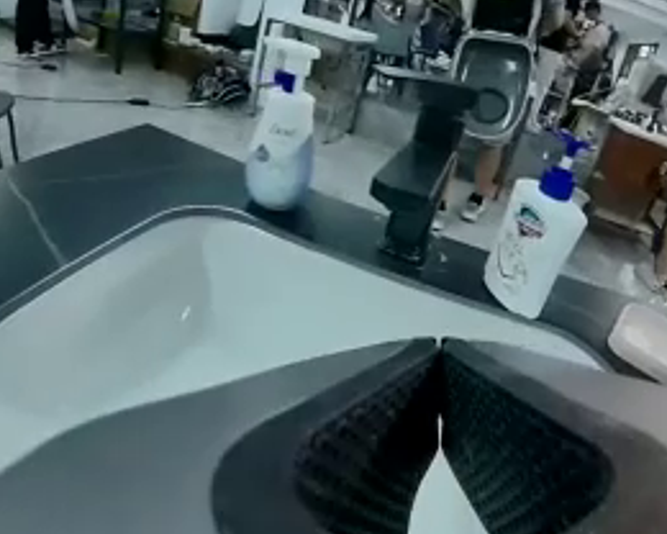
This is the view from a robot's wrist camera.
Question: From the camera's point of view, which is nearer: the point at (80, 178) or the point at (509, 365)? Format: JSON
Answer: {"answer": "point at (509, 365)"}

Question: I need the actual distance from the point at (550, 265) to the point at (80, 129), not the on-screen one. Use cm. Format: JSON
Answer: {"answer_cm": 255.3}

Question: Along the viewing direction, how far away is the point at (114, 129)? Use cm. Format: JSON
Answer: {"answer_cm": 217.0}

Question: What is the distance between the camera and the point at (144, 340)? Use cm. Format: JSON
Answer: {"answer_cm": 36.7}

Question: What's the z-distance of the point at (388, 288) from the camera? Use cm. Format: JSON
Answer: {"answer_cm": 37.7}

Question: What's the camera's distance to the point at (80, 129)? Use cm. Format: JSON
Answer: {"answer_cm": 208.4}

Question: please estimate depth for the point at (550, 265)
Use cm. Format: JSON
Answer: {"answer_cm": 30.2}

Question: Can you estimate how far the point at (80, 178) is from the point at (114, 129)? Use cm. Format: JSON
Answer: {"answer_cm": 217.7}

